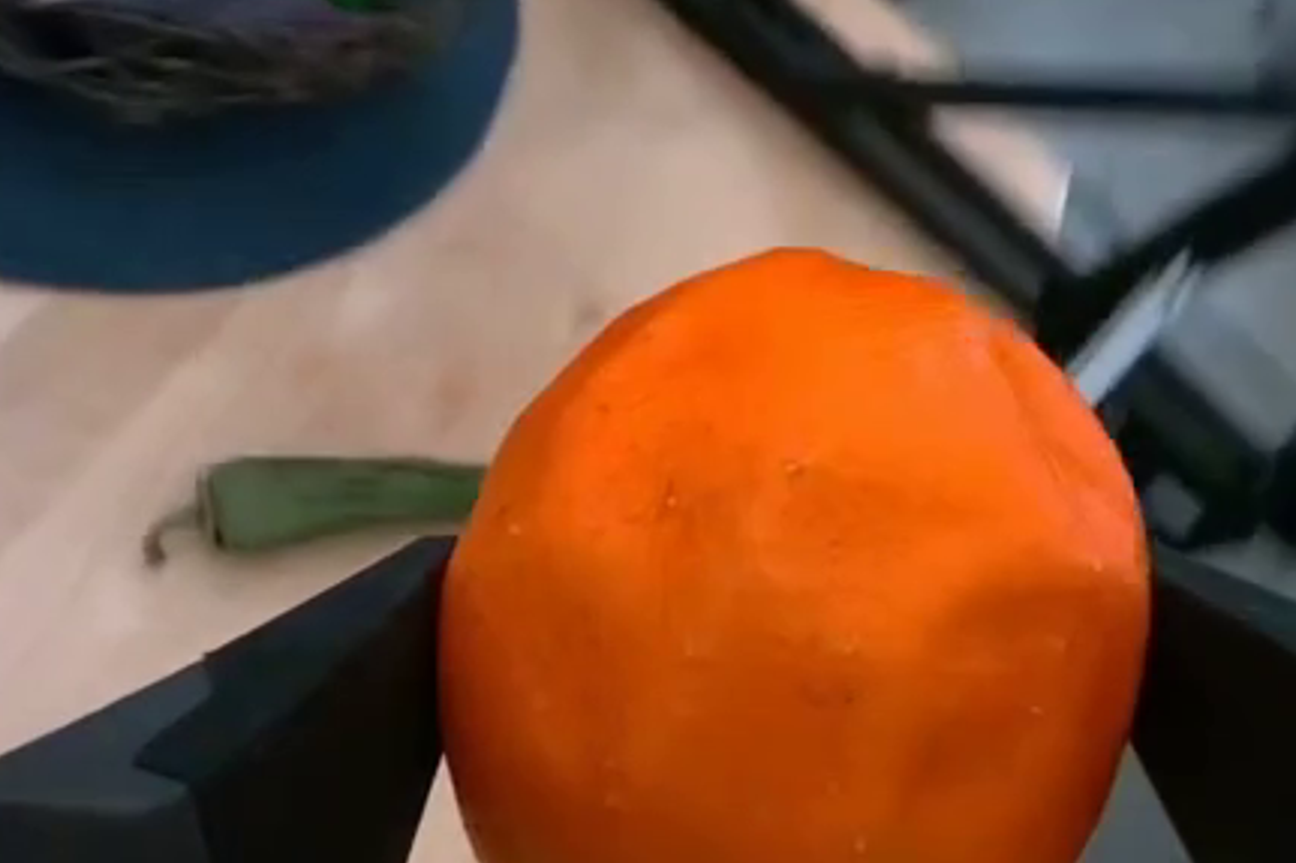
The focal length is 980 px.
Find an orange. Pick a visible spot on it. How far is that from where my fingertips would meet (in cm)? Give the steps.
Where the fingertips would meet: pixel (774, 582), depth ≈ 11.0 cm
Orange: pixel (798, 599), depth ≈ 7.4 cm
Ahead = object depth − fingertip depth = 7.4 − 11.0 = -3.6 cm
Right of the fingertips ≈ -0.1 cm
Down from the fingertips ≈ -0.5 cm
Distance = √(ahead² + right² + down²) = √((-3.6)² + (-0.1)² + (-0.5)²) = 3.6 cm
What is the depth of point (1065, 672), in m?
0.08
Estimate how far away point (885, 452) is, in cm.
7.7
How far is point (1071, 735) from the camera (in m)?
0.08
